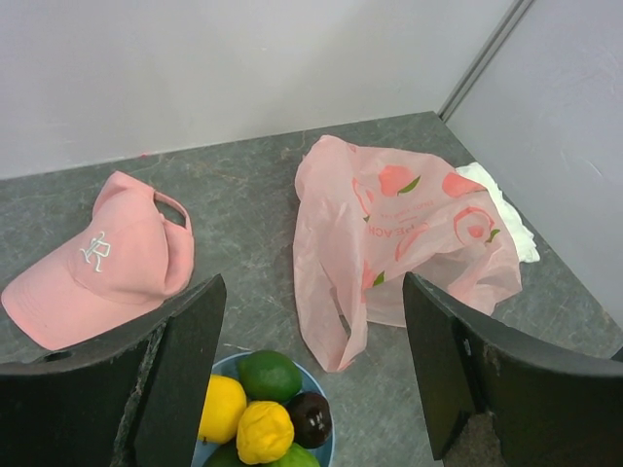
distance from the blue plate at (326, 452) to the pink cap at (107, 258)	36.8cm
the point at (431, 398) camera depth	11.3cm
the point at (200, 399)-the yellow lemon at (222, 410) closer to camera	The point at (200, 399)
d(the point at (431, 398), the yellow lemon at (222, 410))	37.0cm
more remote of the pink plastic bag at (389, 233) and the pink cap at (107, 258)	The pink plastic bag
camera-to-green round fruit at (270, 374) distance	47.0cm
depth at the blue plate at (326, 452)	48.0cm
distance the green round fruit at (270, 374) to the point at (281, 431)	7.5cm
